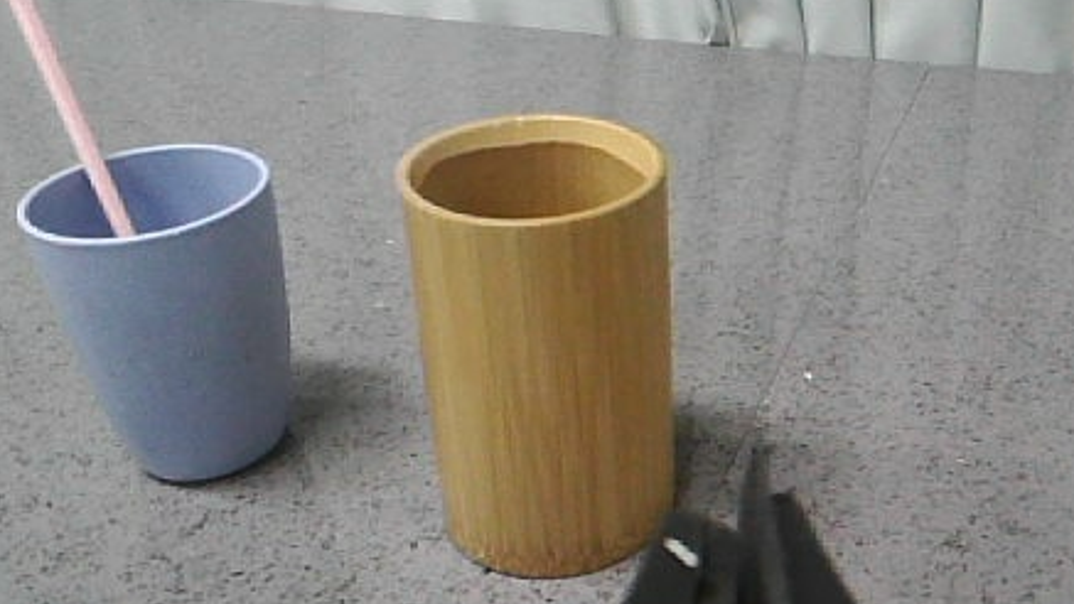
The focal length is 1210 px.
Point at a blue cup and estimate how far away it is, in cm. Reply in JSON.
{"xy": [173, 308], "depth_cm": 39.4}
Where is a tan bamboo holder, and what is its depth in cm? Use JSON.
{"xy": [534, 487], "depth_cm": 37.4}
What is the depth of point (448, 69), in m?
0.836
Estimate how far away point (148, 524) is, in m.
0.420
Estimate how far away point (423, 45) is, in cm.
88.6
